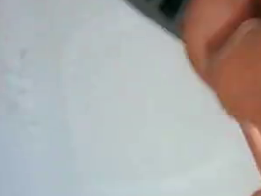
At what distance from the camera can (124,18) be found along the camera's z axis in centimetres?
23.6

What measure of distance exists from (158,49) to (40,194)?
0.350ft

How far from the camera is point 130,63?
0.773 ft

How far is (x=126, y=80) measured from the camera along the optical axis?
0.235 m

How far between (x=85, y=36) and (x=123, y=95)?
0.128 ft

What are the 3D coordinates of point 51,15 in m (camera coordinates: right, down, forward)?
(-0.043, -0.045, 0.231)

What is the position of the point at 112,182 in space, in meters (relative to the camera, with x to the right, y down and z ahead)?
(-0.011, 0.049, 0.232)

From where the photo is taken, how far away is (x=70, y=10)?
0.233m

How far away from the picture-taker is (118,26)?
9.27 inches

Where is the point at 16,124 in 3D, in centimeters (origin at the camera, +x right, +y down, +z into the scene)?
(-6.3, 1.5, 22.7)

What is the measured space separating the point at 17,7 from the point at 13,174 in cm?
9.1

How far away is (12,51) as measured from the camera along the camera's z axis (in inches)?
8.97

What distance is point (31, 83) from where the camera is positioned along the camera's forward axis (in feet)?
0.750

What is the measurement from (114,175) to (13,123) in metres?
0.063

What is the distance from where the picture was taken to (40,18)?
23.0 centimetres

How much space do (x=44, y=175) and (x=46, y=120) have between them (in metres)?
0.031

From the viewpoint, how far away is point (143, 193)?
234 mm
